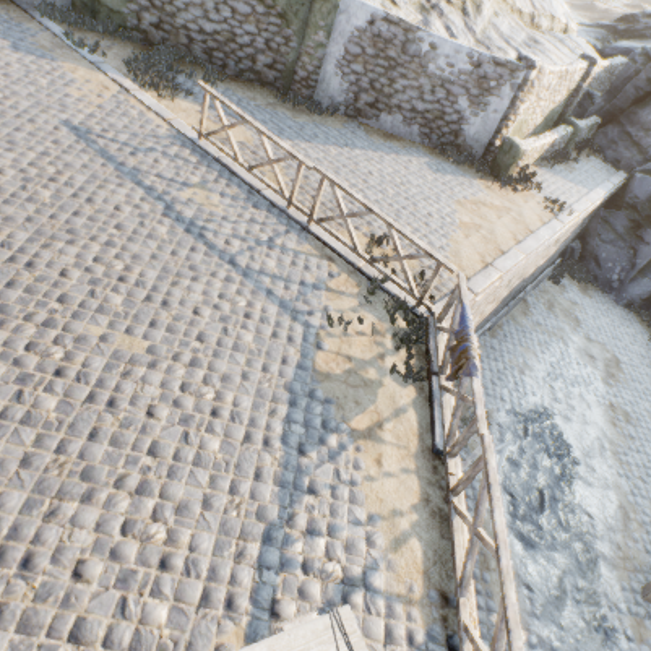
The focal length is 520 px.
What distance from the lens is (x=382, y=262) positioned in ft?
35.2

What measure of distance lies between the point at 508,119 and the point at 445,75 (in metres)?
2.34

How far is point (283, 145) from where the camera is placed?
10.5 m

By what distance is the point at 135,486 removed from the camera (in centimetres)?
598

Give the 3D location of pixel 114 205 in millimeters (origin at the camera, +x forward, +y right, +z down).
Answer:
(9500, -3763, -2151)

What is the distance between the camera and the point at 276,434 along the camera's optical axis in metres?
7.01

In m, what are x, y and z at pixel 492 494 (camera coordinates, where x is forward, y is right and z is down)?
(5.81, 1.91, 1.92)

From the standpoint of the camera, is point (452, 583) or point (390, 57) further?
point (390, 57)

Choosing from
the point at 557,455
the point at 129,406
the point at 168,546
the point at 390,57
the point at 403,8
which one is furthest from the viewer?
the point at 403,8

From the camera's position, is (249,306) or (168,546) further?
(249,306)

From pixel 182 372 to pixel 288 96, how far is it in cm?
1061

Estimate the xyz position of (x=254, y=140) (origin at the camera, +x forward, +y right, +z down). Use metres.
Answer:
(12.92, -1.73, -4.56)

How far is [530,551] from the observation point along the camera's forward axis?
10671 mm

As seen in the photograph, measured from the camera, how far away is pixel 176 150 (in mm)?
11505

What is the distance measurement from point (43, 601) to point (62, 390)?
2.48m

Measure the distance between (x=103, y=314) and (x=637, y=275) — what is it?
19.3 meters

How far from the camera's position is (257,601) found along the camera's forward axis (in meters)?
5.46

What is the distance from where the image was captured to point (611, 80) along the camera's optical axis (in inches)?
893

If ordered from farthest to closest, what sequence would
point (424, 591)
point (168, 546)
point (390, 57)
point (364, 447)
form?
1. point (390, 57)
2. point (364, 447)
3. point (424, 591)
4. point (168, 546)

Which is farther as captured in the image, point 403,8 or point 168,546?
point 403,8

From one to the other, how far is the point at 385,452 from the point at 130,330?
13.2ft

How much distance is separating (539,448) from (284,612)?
9434 mm

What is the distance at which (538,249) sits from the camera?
43.8 ft
